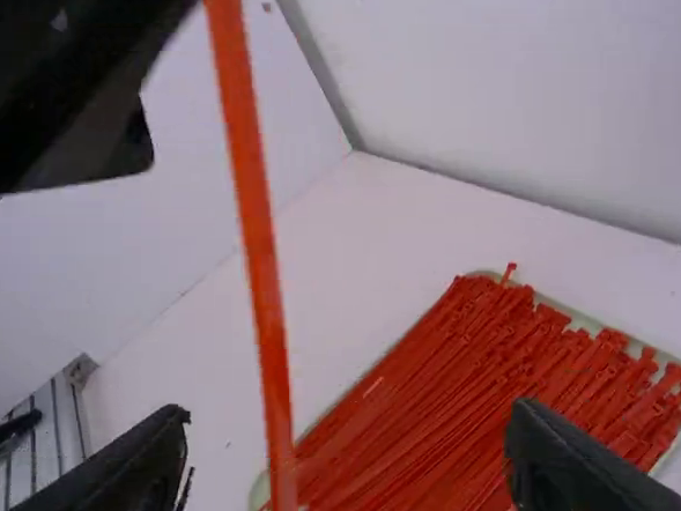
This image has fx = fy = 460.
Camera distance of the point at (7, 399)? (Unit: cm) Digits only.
72.2

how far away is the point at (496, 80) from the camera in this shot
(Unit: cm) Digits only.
54.0

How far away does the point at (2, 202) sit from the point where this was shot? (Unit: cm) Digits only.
63.3

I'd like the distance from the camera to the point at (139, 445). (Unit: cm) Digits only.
7.5

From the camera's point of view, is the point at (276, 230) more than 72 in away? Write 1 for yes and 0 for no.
0

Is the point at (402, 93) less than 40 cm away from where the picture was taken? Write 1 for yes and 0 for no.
0

